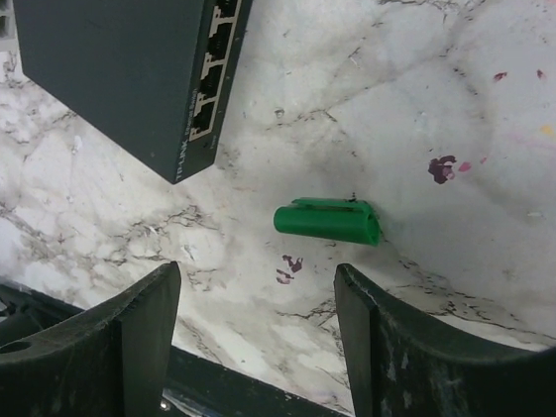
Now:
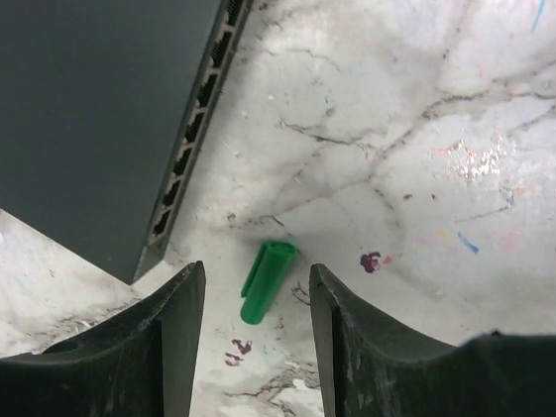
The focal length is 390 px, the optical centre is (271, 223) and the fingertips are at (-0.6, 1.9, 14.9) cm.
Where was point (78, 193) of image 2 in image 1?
[120, 83]
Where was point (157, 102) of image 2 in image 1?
out of view
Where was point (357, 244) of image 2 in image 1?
[426, 145]
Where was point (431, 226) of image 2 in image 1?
[532, 118]
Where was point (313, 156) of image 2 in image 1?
[374, 25]
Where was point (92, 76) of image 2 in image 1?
out of view
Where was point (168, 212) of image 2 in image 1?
[211, 105]
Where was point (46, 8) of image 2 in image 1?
out of view
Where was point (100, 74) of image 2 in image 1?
out of view
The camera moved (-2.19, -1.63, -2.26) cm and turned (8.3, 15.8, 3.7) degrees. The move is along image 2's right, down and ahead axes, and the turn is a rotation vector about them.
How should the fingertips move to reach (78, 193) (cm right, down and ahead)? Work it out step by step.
In image 1: (120, 83)
Lens distortion: small
Without the rotation = (120, 83) rotated by (-8.3, -15.8, -3.7) degrees = (-21, 142)
Shift in x = -21 - 78 = -99 px
Pixels from centre = -21 - 271 = -292 px
Depth = (focal length · move right - pixels from centre · move ahead) / shift = (390 · (-2.19) - (-292) · (-2.26)) / (-99) = (-854.1 - 659.92) / (-99) = -1514.02 / (-99) = 15.3 cm
Right of the camera = (x - centre x) · depth / focal length = (78 - 271) · 15.3 / 390 = -7.6 cm
Down from the camera = (y - centre y) · depth / focal length = (193 - 223) · 15.3 / 390 = -1.2 cm
From the fingertips = (right, down, depth) - fingertips = (-7.6, -1.2, 15.3) - (-0.6, 1.9, 14.9) = (-7.0, -3.1, 0.4) cm
Would closing now pinch that exact spot? no
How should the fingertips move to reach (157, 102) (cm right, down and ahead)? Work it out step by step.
In image 1: out of view, so can't triangulate
Estimated depth ≈ 13.1 cm
Right of the camera = (x - centre x) · depth / focal length = (157 - 271) · 13.1 / 390 = -3.8 cm
Down from the camera = (y - centre y) · depth / focal length = (102 - 223) · 13.1 / 390 = -4.1 cm
From the fingertips = (right, down, depth) - fingertips = (-3.8, -4.1, 13.1) - (-0.6, 1.9, 14.9) = (-3.2, -6.0, -1.8) cm
Would closing now pinch that exact spot? no
